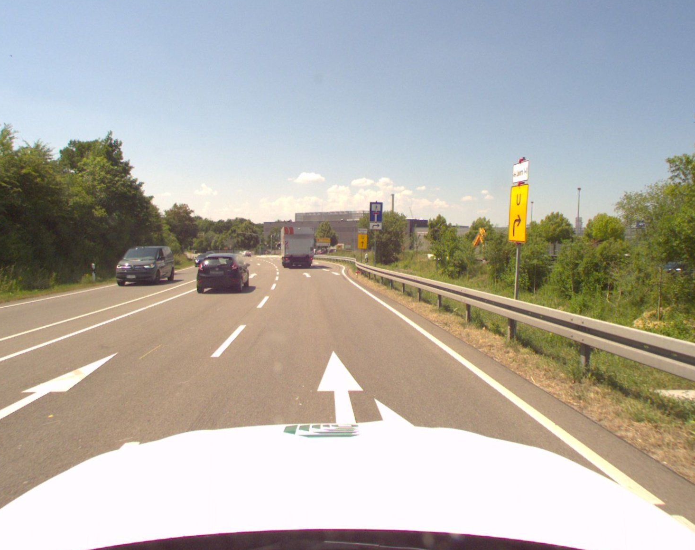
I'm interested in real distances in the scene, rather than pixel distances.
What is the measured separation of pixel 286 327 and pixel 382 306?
13.0 feet

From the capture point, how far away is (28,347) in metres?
7.34

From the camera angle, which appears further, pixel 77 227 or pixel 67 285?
pixel 77 227

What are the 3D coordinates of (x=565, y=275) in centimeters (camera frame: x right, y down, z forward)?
(1220, -6, 2710)

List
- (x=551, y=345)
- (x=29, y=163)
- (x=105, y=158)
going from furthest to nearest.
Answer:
1. (x=105, y=158)
2. (x=29, y=163)
3. (x=551, y=345)

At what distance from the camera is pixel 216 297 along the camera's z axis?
50.7 ft

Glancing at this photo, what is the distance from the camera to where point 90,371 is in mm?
5861

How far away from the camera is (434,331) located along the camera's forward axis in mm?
8731

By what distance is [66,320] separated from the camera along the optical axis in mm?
10294

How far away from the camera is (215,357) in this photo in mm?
6650

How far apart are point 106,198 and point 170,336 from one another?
2850 cm

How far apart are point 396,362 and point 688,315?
1865 cm

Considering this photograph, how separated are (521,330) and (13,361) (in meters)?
8.38

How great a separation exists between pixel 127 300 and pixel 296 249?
2382 cm

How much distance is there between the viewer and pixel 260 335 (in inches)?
327

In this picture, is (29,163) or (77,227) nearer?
(29,163)

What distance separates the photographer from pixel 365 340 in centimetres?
791

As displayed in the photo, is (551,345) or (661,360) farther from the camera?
(551,345)

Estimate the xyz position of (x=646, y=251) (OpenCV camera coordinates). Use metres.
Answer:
(13.23, -1.09, 21.55)

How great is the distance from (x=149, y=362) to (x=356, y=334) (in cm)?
367

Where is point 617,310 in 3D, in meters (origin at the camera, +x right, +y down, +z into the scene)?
(12.42, 1.57, 22.46)

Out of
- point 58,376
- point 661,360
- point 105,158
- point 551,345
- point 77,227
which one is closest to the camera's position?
point 661,360

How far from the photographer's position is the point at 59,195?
25.6 m
